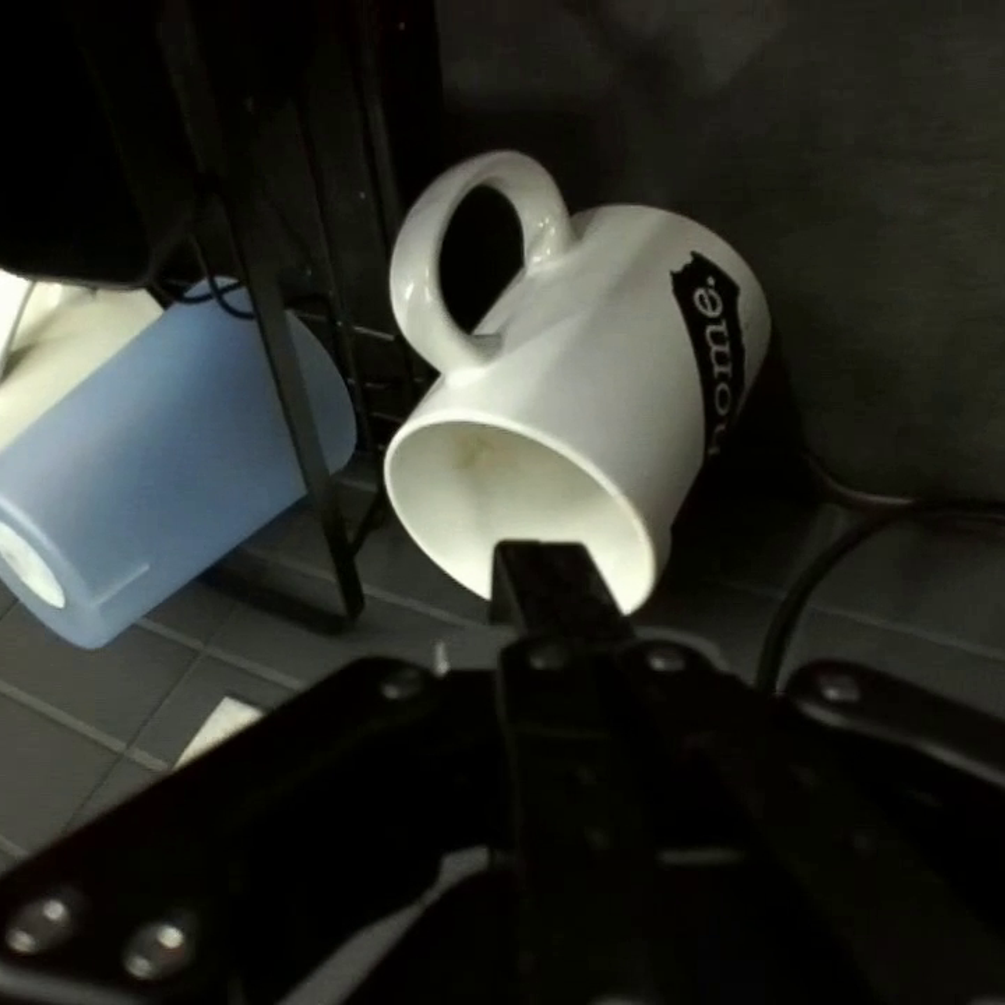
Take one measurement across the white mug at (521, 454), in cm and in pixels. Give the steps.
Real size ≈ 12.9 cm
Opposite edges: (469, 590), (617, 206)
Apparent size = √((617 − 469)² + (590 − 206)²) = 412 px
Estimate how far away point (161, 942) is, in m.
0.085
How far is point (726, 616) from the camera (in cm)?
35.1
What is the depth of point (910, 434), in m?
0.330
